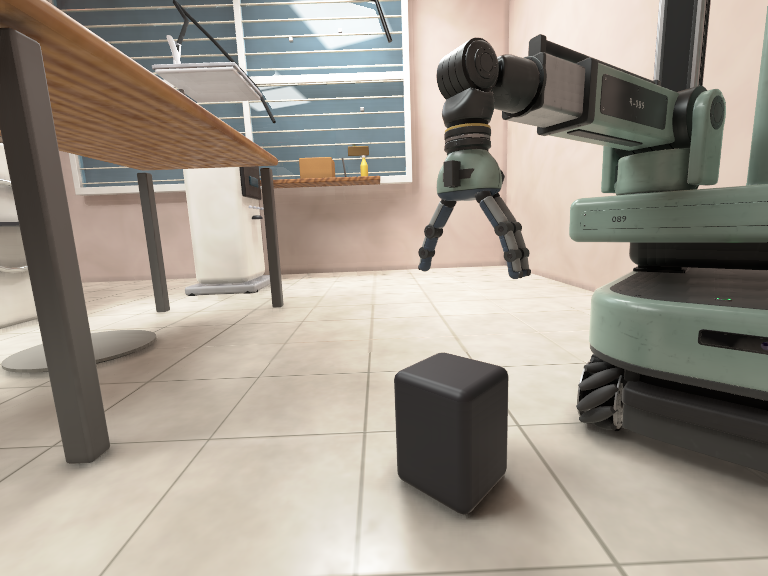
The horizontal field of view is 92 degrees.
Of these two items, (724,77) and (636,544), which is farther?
(724,77)

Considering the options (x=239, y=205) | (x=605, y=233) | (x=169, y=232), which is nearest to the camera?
(x=605, y=233)

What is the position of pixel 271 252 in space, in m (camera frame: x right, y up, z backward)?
(-0.570, 0.180, -1.861)

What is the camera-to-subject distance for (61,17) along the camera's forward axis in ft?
1.928

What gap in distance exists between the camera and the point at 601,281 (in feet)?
6.318

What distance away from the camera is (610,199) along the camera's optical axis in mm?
703

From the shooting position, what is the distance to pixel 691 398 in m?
0.570

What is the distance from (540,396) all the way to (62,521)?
0.870m

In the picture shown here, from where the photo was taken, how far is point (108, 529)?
500 mm

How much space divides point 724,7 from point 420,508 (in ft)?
5.765

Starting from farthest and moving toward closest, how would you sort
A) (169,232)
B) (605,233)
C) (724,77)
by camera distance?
(169,232) > (724,77) > (605,233)

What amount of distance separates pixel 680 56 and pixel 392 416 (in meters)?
0.996

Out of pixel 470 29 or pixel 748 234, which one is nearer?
pixel 748 234

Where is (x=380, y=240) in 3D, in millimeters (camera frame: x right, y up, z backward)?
(-32, 431, -3333)

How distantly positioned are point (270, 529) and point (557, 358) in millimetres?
870

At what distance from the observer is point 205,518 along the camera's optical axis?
513 millimetres

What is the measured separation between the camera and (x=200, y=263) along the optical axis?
2381 millimetres

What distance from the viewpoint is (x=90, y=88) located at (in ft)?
2.677

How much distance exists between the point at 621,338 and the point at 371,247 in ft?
9.225

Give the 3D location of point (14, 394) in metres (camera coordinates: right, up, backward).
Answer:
(-0.960, -0.277, -0.954)

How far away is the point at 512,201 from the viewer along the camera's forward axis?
3145 mm

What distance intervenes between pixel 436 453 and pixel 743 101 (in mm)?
1477
